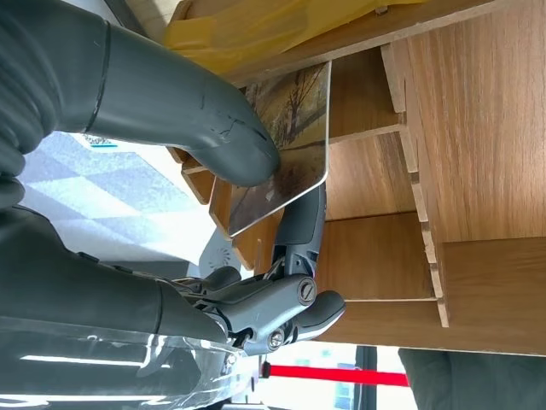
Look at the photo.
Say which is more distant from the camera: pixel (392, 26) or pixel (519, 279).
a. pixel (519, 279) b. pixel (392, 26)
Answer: a
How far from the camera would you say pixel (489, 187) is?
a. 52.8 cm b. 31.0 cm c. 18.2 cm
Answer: c
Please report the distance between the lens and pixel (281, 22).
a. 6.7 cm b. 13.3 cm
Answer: b
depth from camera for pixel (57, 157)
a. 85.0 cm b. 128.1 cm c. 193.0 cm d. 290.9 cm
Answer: c
